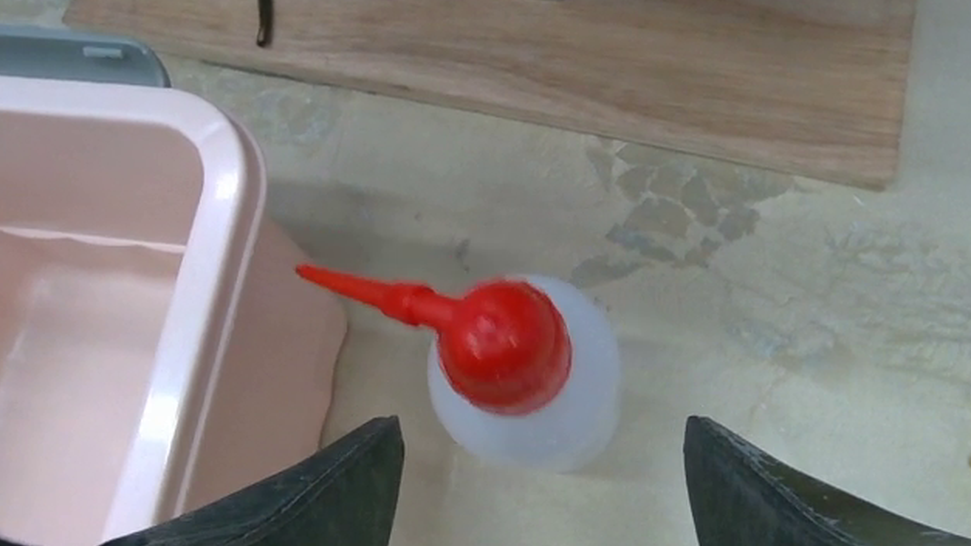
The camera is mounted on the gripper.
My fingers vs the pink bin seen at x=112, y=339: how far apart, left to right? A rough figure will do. I'd say 21 centimeters to the left.
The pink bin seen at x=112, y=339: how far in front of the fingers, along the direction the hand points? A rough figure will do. I'd say 13 centimeters.
